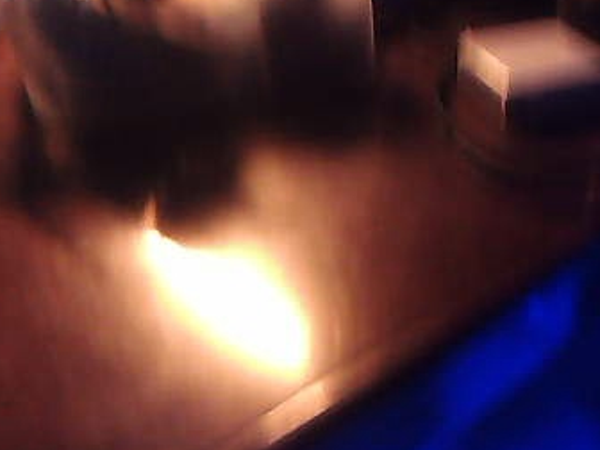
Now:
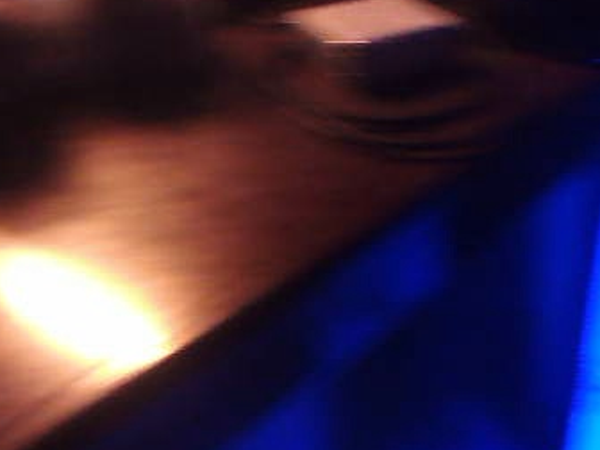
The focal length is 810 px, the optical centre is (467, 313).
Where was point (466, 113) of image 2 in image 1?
out of view
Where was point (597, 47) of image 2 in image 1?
out of view
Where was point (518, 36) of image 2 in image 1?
out of view
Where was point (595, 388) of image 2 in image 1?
out of view
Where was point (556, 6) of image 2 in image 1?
out of view
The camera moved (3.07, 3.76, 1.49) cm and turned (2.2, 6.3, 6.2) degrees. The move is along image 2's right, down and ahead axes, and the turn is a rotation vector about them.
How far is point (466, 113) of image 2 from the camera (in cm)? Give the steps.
Match in image 1: out of view, so can't triangulate
Depth by eye: about 46.8 cm
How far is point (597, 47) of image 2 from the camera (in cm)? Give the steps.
Match in image 1: out of view, so can't triangulate
Depth by eye: about 55.6 cm
